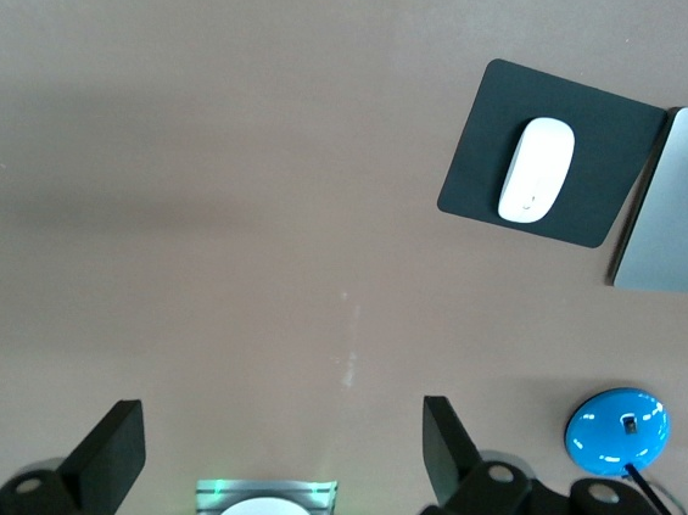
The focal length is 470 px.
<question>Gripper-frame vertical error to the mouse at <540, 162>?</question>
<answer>Up by 4.0in.</answer>
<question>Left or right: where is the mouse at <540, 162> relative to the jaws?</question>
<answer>Right.</answer>
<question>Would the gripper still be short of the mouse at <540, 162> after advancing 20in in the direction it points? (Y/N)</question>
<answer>N.</answer>
